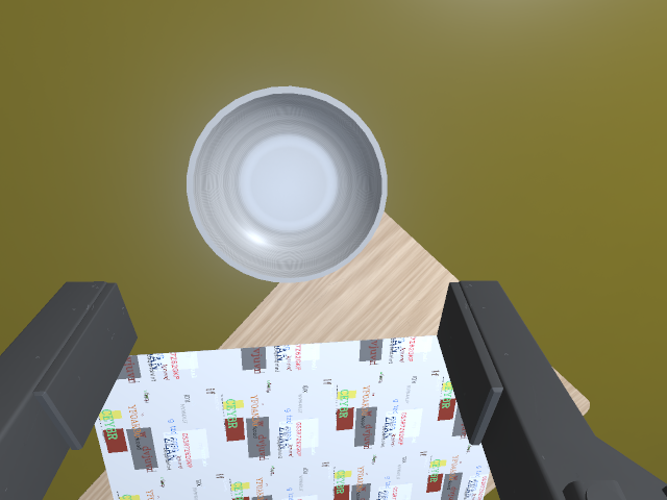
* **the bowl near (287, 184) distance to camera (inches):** 9
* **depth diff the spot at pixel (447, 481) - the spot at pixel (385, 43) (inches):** 5
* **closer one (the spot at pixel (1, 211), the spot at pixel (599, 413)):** spot at pixel (1, 211)
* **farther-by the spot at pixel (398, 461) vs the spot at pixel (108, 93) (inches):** 5
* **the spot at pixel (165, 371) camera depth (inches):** 10
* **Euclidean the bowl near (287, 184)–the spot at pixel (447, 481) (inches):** 11
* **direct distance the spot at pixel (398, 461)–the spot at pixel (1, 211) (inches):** 12
